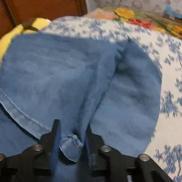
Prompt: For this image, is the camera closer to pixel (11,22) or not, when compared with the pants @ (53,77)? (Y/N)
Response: N

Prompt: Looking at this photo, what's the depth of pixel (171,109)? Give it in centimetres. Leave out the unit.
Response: 15.9

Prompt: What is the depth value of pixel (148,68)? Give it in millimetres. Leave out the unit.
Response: 153

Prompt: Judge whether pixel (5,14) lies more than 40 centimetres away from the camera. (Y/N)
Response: Y

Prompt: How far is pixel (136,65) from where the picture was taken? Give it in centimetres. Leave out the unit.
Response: 15.3

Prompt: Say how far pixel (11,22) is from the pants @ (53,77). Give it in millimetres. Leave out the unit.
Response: 787

